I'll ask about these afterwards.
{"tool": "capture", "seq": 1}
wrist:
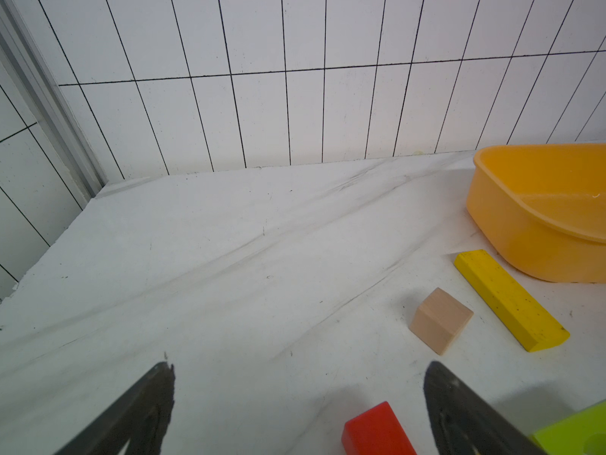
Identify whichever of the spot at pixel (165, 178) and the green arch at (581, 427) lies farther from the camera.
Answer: spot at pixel (165, 178)
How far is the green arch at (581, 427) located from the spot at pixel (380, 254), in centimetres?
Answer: 16.7
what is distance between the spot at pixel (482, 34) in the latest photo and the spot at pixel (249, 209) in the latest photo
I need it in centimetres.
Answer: 40.2
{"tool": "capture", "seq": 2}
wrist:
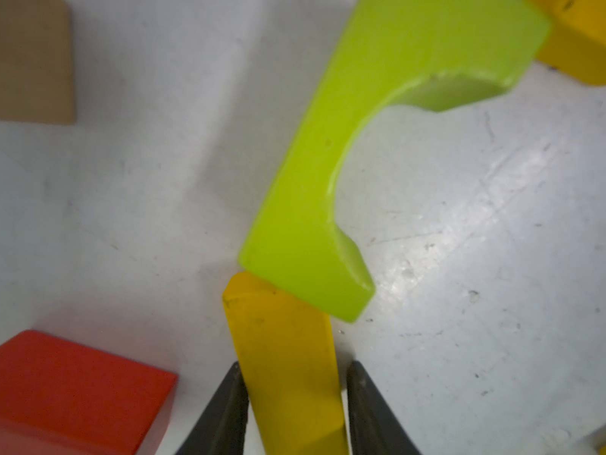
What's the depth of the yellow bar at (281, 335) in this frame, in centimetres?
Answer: 7.5
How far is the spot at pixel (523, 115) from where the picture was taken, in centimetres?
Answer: 7.1
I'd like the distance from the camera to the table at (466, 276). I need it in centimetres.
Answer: 8.5
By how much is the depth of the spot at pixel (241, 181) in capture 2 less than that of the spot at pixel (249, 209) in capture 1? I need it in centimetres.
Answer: 26.3
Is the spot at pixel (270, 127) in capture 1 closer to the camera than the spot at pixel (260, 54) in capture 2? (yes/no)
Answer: no
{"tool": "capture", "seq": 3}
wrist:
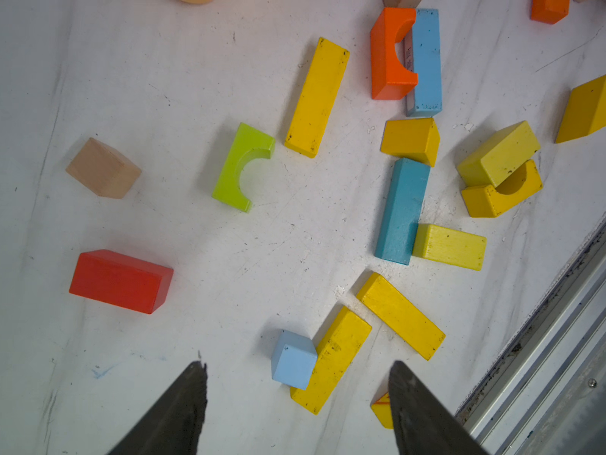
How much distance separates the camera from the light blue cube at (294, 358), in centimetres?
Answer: 21.0
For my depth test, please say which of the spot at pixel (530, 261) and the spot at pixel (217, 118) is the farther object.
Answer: spot at pixel (530, 261)
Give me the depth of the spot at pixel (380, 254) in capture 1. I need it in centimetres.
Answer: 27.7
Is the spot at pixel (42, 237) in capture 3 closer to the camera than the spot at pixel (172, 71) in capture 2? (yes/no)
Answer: no
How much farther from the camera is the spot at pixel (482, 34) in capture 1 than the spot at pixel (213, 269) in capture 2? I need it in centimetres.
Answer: 29.1
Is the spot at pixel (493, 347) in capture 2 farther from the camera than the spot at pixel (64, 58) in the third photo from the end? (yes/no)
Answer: no
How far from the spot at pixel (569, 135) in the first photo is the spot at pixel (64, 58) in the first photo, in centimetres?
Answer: 81.8
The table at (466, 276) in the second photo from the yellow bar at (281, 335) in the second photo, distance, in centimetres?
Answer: 6.2
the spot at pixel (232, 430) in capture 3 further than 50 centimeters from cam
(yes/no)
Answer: no
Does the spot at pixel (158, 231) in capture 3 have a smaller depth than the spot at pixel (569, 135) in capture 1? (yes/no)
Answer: yes
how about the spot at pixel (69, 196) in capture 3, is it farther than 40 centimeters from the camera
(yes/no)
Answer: no
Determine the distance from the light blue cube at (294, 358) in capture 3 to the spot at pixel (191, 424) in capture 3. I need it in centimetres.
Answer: 13.9
